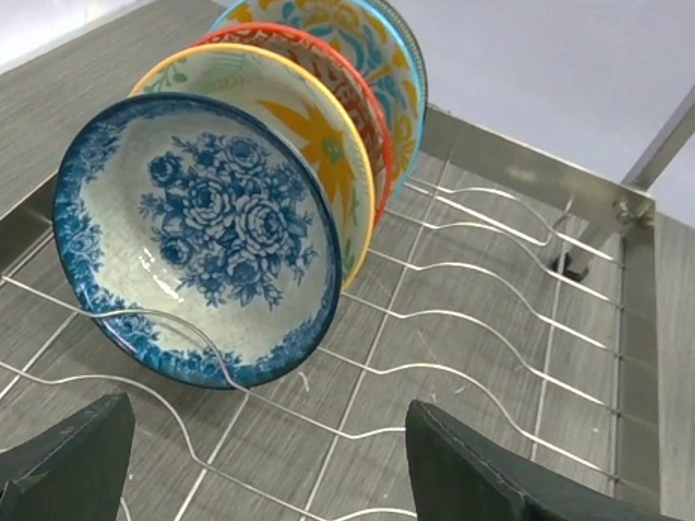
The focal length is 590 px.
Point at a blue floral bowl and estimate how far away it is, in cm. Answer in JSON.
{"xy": [191, 216], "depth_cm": 26.6}
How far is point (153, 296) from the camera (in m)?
0.270
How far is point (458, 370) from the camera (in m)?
0.336
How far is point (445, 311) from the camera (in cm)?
35.9
